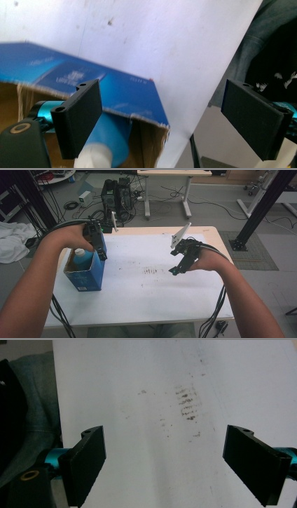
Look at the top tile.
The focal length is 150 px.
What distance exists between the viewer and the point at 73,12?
0.879 feet

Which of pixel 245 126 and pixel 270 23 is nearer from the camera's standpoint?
pixel 245 126

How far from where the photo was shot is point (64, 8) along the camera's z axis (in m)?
0.264

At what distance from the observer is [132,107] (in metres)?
0.176

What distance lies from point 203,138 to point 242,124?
4.423 feet

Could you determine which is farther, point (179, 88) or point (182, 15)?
point (179, 88)

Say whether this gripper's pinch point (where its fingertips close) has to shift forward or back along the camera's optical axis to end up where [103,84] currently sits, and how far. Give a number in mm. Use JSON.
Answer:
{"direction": "forward", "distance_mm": 98}

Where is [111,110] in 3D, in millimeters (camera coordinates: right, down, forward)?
(-38, 27, 154)

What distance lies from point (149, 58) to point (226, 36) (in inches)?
6.38

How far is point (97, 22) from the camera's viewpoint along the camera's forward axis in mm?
276

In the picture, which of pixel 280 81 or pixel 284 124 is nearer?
pixel 284 124

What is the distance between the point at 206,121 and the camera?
1.228 m

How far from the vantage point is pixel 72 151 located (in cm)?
7.1

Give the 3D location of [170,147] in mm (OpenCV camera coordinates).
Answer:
(56, 165, 390)

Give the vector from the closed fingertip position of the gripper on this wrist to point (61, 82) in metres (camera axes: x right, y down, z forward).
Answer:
(-0.105, -0.009, 0.054)

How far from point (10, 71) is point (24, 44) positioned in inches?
5.26

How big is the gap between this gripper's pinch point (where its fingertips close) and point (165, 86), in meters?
0.219

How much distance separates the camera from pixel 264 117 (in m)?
0.069

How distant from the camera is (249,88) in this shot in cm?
8.7

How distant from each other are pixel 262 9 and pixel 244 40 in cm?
8.5

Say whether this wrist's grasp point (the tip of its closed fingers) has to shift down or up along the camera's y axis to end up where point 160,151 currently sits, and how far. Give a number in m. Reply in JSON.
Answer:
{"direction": "down", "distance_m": 0.069}

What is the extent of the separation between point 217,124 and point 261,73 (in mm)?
928

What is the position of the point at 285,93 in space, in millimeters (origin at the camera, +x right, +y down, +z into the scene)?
(335, 23, 369)

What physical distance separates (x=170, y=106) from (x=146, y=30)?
0.175 m

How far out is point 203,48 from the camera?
31.0 centimetres

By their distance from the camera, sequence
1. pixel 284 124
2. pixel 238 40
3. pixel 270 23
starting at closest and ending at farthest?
pixel 284 124 → pixel 238 40 → pixel 270 23

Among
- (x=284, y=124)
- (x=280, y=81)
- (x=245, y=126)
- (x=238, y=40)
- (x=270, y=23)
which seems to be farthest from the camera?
(x=270, y=23)
